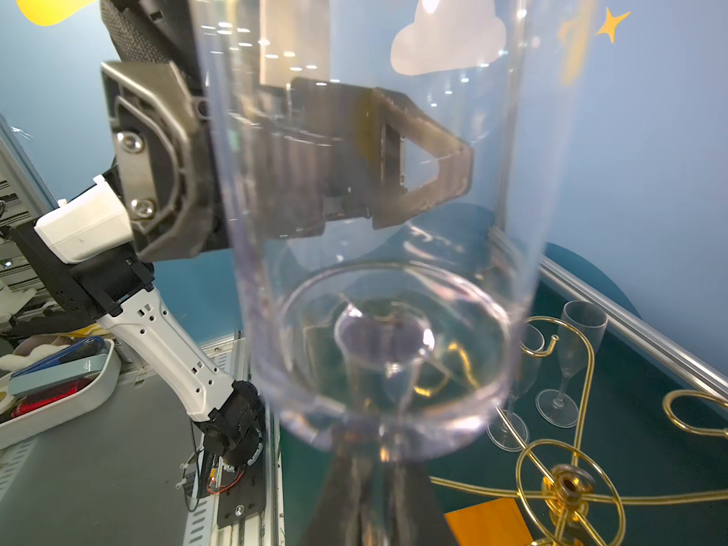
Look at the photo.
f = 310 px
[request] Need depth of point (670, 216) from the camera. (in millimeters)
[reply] 504 millimeters
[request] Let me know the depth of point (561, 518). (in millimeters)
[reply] 191 millimeters
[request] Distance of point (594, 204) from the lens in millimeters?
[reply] 630 millimeters
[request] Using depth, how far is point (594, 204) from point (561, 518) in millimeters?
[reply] 635 millimeters
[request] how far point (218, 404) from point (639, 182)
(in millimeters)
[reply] 793 millimeters
